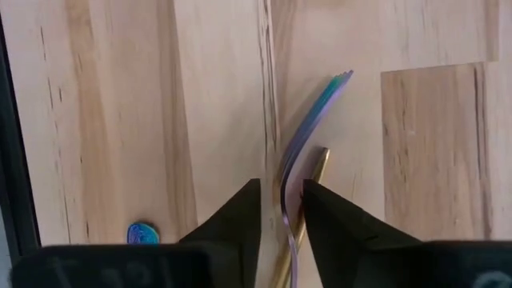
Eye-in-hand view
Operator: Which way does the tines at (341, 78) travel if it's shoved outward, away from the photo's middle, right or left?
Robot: right
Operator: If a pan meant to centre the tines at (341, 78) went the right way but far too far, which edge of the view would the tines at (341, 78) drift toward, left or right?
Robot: left
